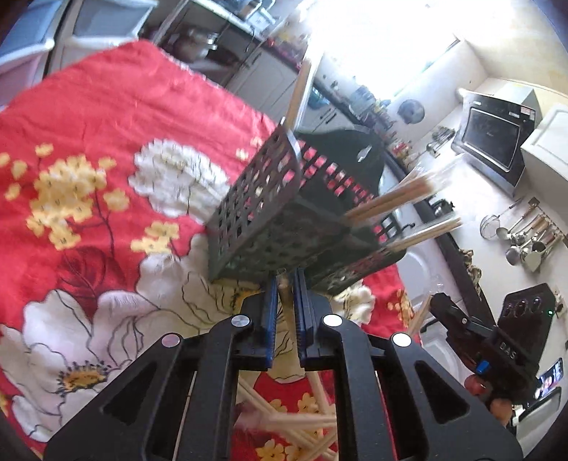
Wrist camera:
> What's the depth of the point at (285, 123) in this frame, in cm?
~15.0 centimetres
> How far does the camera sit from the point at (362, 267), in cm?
~22.9 centimetres
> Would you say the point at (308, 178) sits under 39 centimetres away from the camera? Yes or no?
yes
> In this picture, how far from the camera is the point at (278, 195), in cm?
~13.0 centimetres
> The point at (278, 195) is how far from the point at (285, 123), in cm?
~6.1 centimetres
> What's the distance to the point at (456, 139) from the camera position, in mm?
~1400 millimetres
